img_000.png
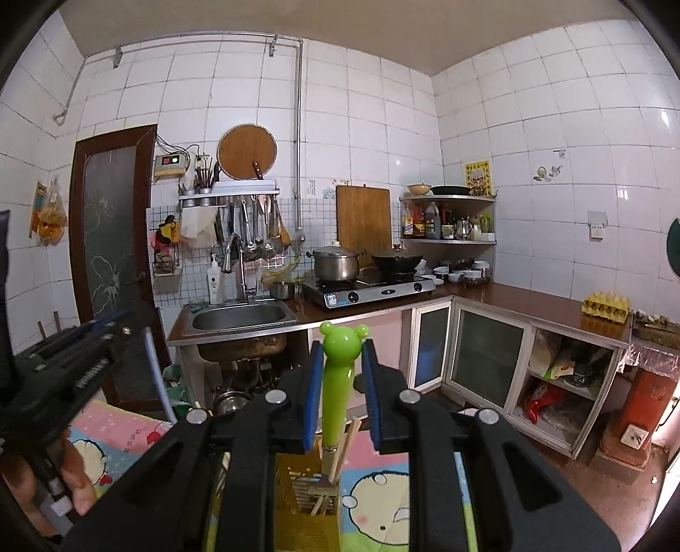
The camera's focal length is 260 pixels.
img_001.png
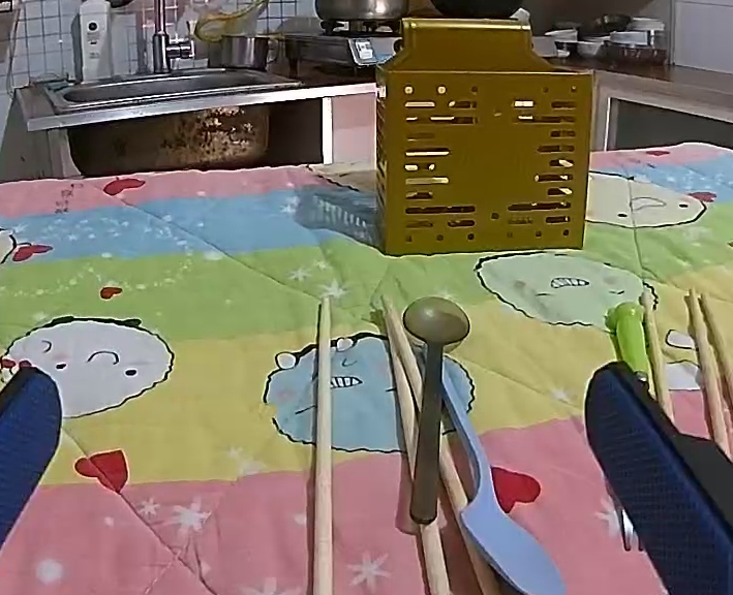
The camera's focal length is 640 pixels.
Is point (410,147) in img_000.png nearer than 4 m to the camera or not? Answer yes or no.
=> yes
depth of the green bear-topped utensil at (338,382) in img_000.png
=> Approximately 0.12 m.
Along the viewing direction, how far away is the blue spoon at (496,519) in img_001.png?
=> That's 0.20 m.
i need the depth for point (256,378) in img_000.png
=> Around 1.33 m.
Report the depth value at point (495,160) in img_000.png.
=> Approximately 1.59 m.
